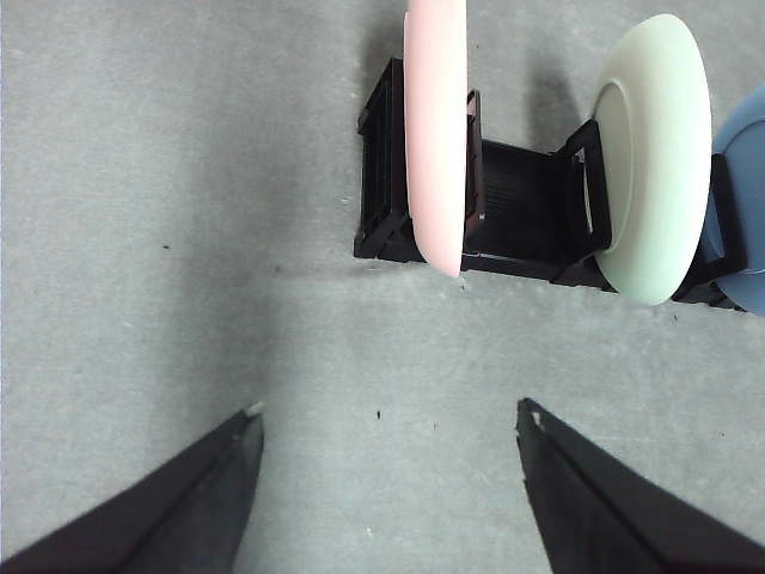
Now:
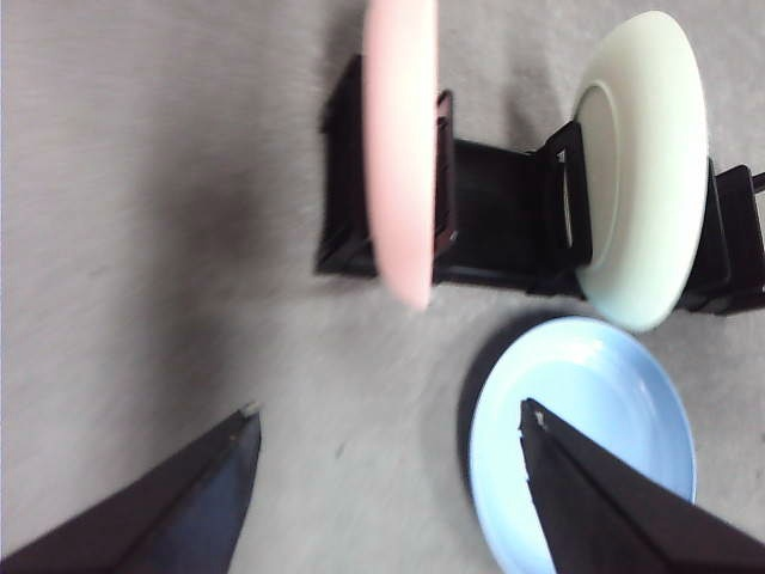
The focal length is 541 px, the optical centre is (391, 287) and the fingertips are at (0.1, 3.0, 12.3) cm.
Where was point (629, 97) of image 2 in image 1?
[641, 90]
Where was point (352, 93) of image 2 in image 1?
[389, 94]
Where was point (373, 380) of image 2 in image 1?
[409, 355]
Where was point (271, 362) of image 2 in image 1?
[315, 334]
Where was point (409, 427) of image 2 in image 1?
[443, 398]
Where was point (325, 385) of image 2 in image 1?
[364, 356]
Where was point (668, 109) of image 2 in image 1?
[677, 96]
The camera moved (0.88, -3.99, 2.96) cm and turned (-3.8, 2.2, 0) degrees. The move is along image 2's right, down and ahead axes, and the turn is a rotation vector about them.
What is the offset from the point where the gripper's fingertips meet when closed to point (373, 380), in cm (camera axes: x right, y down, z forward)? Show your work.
Same point in image 1: (409, 355)
Lens distortion: small
Without the rotation = (409, 355) rotated by (3.8, -2.2, 0) degrees = (388, 319)
Disparity in y = 319 - 380 = -61 px
Pixels from centre = 319 - 287 = 32 px
Depth = (focal length * move down - pixels from centre * move ahead) / disparity = (541 * (-3.99) - 32 * 2.96) / (-61) = (-2158.59 - 94.72) / (-61) = -2253.31 / (-61) = 36.9 cm
Right of the camera = (x - centre x) * depth / focal length = (373 - 391) * 36.9 / 541 = -1.2 cm
Down from the camera = (y - centre y) * depth / focal length = (380 - 287) * 36.9 / 541 = 6.3 cm
From the fingertips = (right, down, depth) - fingertips = (-1.2, 6.3, 36.9) - (0.1, 3.0, 12.3) = (-1.3, 3.3, 24.6) cm
If I closed now, would that point be between the fingertips? no
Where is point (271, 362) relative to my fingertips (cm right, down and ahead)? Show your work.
Same point in image 1: (315, 334)
Lens distortion: small
Without the rotation = (315, 334) rotated by (3.8, -2.2, 0) degrees = (294, 298)
Disparity in y = 298 - 362 = -64 px
Pixels from centre = 298 - 287 = 11 px
Depth = (focal length * move down - pixels from centre * move ahead) / disparity = (541 * (-3.99) - 11 * 2.96) / (-64) = (-2158.59 - 32.56) / (-64) = -2191.15 / (-64) = 34.2 cm
Right of the camera = (x - centre x) * depth / focal length = (271 - 391) * 34.2 / 541 = -7.6 cm
Down from the camera = (y - centre y) * depth / focal length = (362 - 287) * 34.2 / 541 = 4.7 cm
From the fingertips = (right, down, depth) - fingertips = (-7.6, 4.7, 34.2) - (0.1, 3.0, 12.3) = (-7.7, 1.7, 21.9) cm
If I closed now, would that point be between the fingertips? no
